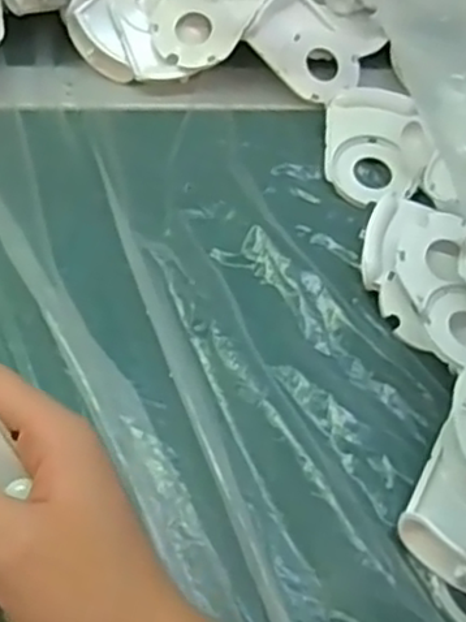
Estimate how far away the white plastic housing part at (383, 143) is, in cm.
48.8
